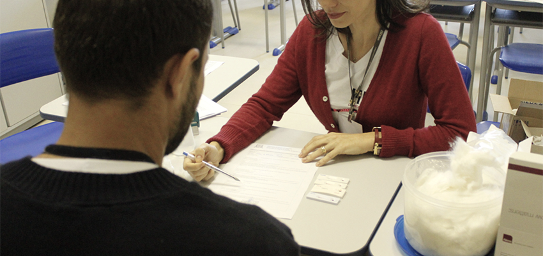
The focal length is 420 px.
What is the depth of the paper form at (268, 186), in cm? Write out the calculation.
Opposite edges: (224, 164), (303, 196)
Physical span ≈ 22.3 cm
Span in the image = √((303 - 224)² + (196 - 164)²) = 85 px
Depth = focal length · physical span / span in the image = 420 · 22.3 / 85 = 110.2 cm
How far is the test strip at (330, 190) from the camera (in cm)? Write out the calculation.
Opposite edges: (312, 186), (345, 194)
Physical span ≈ 8.2 cm
Span in the image = √((345 - 312)² + (194 - 186)²) = 34 px
Depth = focal length · physical span / span in the image = 420 · 8.2 / 34 = 101.3 cm
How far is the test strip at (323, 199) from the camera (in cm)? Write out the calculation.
Opposite edges: (306, 194), (339, 201)
Physical span ≈ 8.1 cm
Span in the image = √((339 - 306)² + (201 - 194)²) = 34 px
Depth = focal length · physical span / span in the image = 420 · 8.1 / 34 = 100.1 cm
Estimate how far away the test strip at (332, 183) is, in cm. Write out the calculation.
Opposite edges: (314, 181), (347, 186)
Physical span ≈ 8.3 cm
Span in the image = √((347 - 314)² + (186 - 181)²) = 33 px
Depth = focal length · physical span / span in the image = 420 · 8.3 / 33 = 105.6 cm
